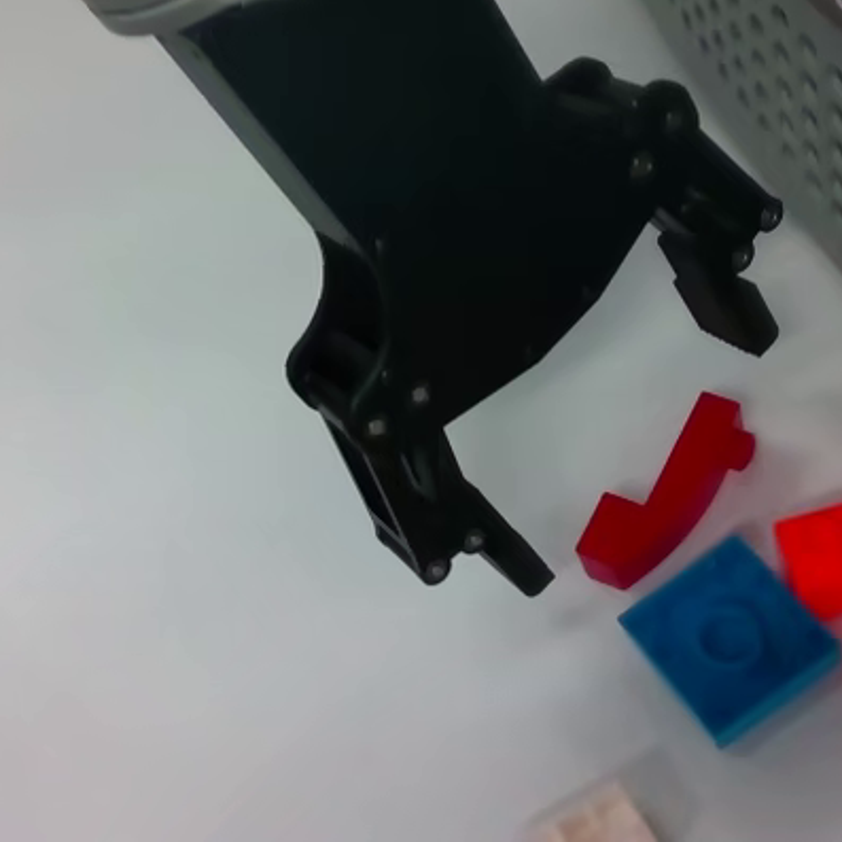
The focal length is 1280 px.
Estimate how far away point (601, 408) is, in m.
0.31
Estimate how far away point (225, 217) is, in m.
0.39
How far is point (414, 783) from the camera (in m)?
0.28
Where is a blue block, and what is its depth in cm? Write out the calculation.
Pixel: (722, 630)
Opposite edges: (681, 573), (784, 702)
Apparent size = sqrt((784 - 681)^2 + (702 - 573)^2) = 165 px
Real size ≈ 3.2 cm
Depth = focal length * real size / apparent size = 1280 * 3.2 / 165 = 24.8 cm
